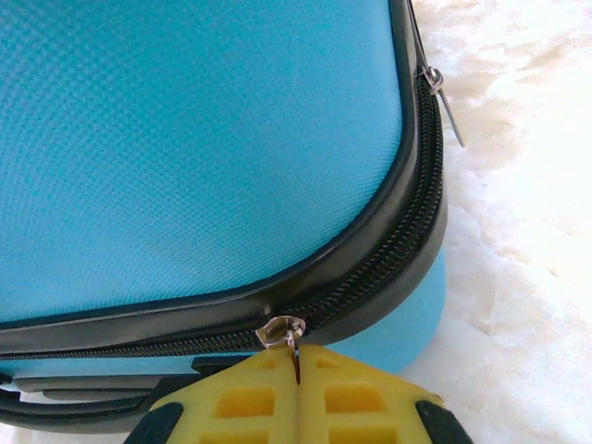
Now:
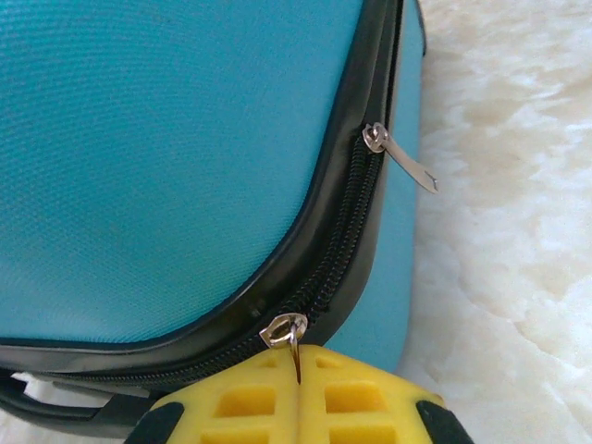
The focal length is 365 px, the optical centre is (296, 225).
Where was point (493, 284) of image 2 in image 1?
[516, 237]
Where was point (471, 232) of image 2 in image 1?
[481, 193]
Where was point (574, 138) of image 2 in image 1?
[554, 101]
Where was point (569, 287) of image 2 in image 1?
[587, 229]
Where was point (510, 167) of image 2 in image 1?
[502, 132]
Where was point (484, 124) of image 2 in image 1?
[466, 96]
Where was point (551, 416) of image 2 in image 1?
out of view
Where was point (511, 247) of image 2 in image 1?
[524, 202]
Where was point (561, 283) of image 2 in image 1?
[579, 227]
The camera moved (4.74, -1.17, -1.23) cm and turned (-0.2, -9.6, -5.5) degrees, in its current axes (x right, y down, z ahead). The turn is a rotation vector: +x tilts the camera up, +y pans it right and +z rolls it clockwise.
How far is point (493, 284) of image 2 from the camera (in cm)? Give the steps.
Same point in image 1: (516, 237)
Lens distortion: small
Without the rotation = (516, 237) rotated by (0.2, 9.6, 5.5) degrees = (607, 264)
Disparity in x = 607 - 493 = 114 px
Pixels from centre = 607 - 296 = 311 px
Depth = (focal length * move right - pixels from centre * move ahead) / disparity = (365 * 4.74 - 311 * (-1.23)) / 114 = (1730.1 - (-382.53)) / 114 = 2112.63 / 114 = 18.5 cm
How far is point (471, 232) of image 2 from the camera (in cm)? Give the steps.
Same point in image 1: (481, 193)
Lens distortion: small
Without the rotation = (481, 193) rotated by (0.2, 9.6, 5.5) degrees = (569, 211)
Disparity in x = 569 - 471 = 98 px
Pixels from centre = 569 - 296 = 273 px
Depth = (focal length * move right - pixels from centre * move ahead) / disparity = (365 * 4.74 - 273 * (-1.23)) / 98 = (1730.1 - (-335.79)) / 98 = 2065.89 / 98 = 21.1 cm
